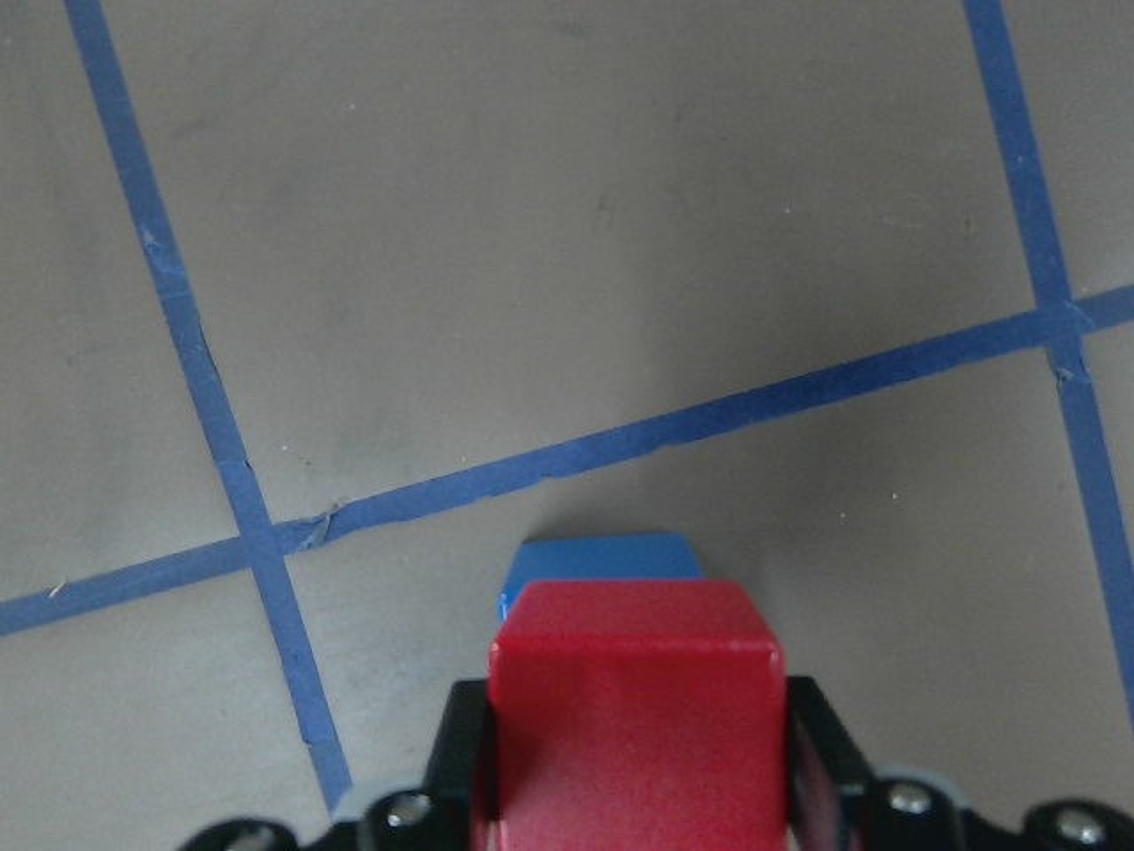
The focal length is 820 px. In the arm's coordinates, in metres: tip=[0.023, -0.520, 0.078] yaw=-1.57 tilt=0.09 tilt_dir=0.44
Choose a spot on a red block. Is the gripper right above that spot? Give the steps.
Red block: at (635, 692)
Where the gripper would land: (631, 722)
Error right in the image ≈ 0.001 m
Error up in the image ≈ 0.011 m
Image right, in the arm's axes = (cos(yaw), sin(yaw)) = (cos(-1.57), sin(-1.57)) = (0.001, -1.000)
Image up, in the arm's axes = (-sin(yaw), cos(yaw)) = (1.000, 0.001)
Move = error right × image right + error up × image up = 0.001 × (0.001, -1.000) + 0.011 × (1.000, 0.001) = (0.011, -0.001) m
New position = tip + move = (0.023, -0.520) + (0.011, -0.001) = (0.034, -0.521) m
Distance to move = √(0.011² + (-0.001)²) = 0.011 m
Lined up (within 0.02 m)? 0.011 < 0.02, so yes
